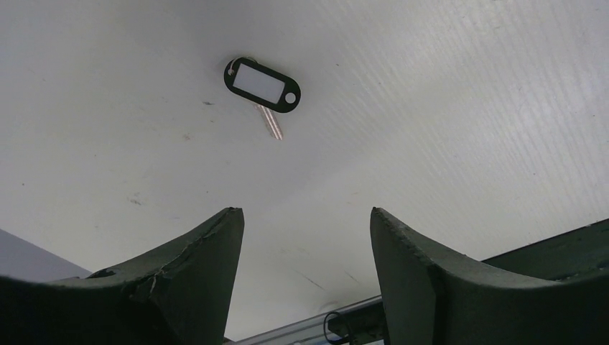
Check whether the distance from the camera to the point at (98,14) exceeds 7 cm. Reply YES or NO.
YES

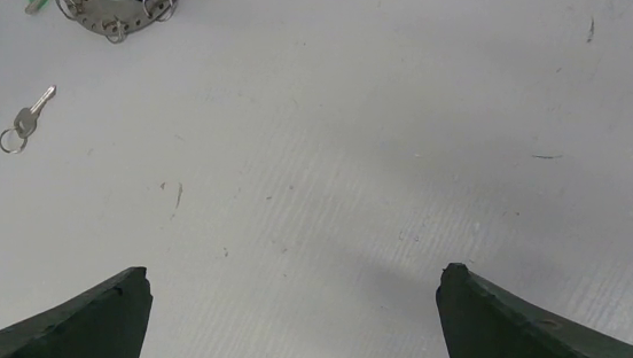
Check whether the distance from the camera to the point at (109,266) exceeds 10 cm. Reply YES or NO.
YES

